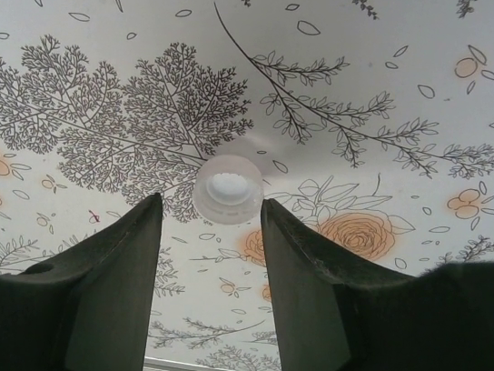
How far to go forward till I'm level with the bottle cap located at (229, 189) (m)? 0.010
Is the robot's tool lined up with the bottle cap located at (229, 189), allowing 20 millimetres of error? yes
